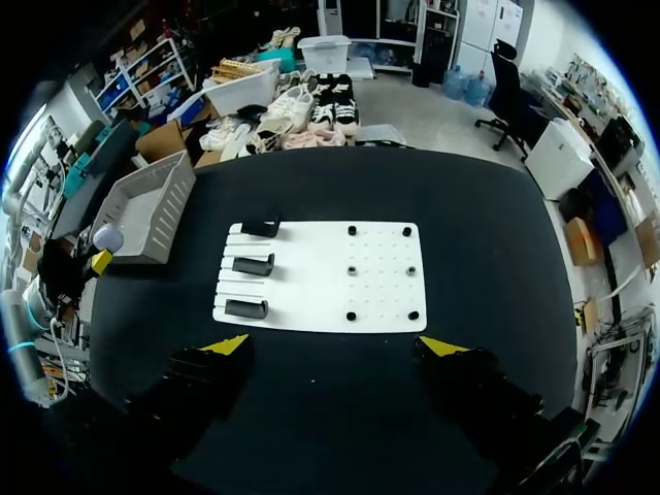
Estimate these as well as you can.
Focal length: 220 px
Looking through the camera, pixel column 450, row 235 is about 311 millimetres away.
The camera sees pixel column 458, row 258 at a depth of 296 millimetres.
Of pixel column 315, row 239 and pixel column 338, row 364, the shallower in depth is pixel column 338, row 364.
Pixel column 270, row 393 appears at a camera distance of 242 millimetres.
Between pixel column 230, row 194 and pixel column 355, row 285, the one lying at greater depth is pixel column 230, row 194.
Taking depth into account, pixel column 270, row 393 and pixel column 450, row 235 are 353 millimetres apart.
